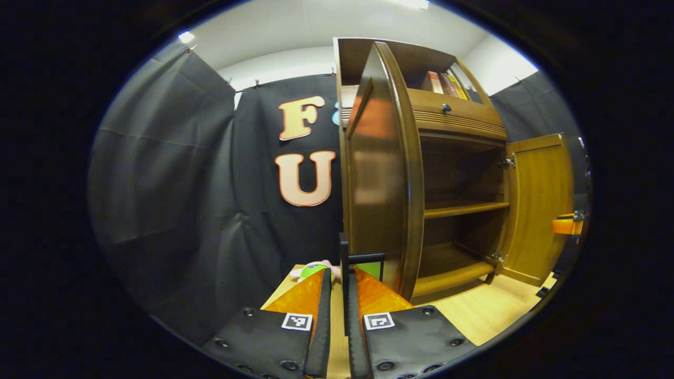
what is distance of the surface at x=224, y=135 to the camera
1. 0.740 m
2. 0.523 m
1.
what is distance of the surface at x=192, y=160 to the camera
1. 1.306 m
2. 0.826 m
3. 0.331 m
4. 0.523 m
4.
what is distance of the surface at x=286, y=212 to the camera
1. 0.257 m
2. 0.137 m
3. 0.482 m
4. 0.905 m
4.
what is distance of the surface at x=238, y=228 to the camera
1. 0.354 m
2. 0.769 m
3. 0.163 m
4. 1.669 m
2.
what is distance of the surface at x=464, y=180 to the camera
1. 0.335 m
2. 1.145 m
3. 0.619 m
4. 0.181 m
3.
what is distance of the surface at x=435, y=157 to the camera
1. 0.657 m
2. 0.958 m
1.
